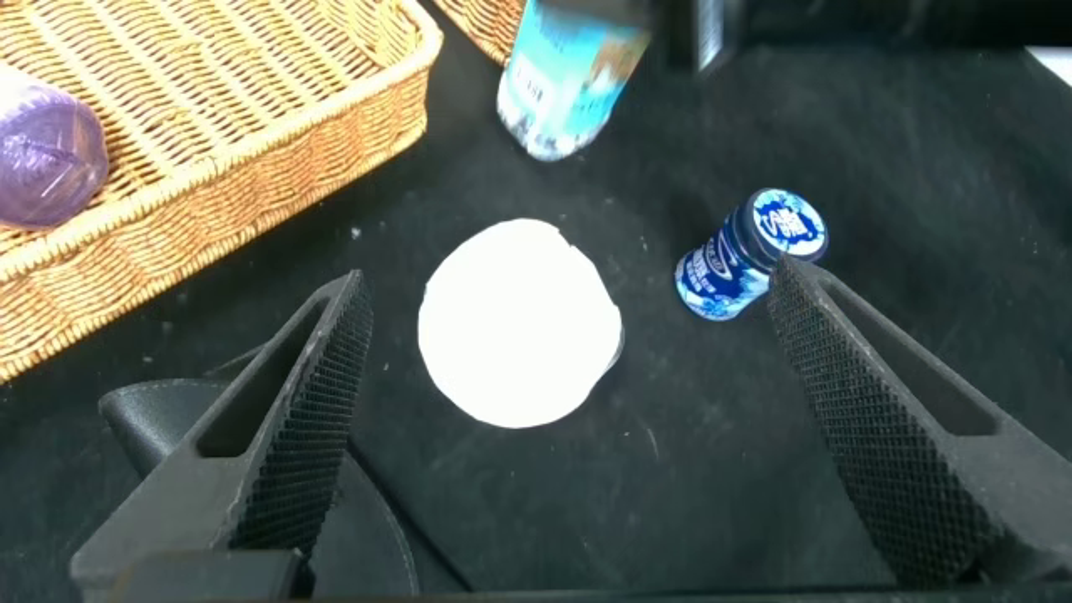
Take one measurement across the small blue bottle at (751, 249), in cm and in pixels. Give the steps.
True size ≈ 8.8 cm
Edge pixels: (682, 298), (813, 208)
Size in the image = √((813 − 682)² + (298 − 208)²) = 159 px
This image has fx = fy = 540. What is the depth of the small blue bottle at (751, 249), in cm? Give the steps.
Depth = focal length × true size ÷ size in the image = 540 × 8.8 ÷ 159 = 29.9 cm
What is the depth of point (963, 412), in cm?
8.2
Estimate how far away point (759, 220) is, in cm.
27.4
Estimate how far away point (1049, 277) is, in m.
0.438
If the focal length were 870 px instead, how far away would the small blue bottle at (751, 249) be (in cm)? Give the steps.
Depth = focal length × true size ÷ size in the image = 870 × 8.8 ÷ 159 = 48.2 cm
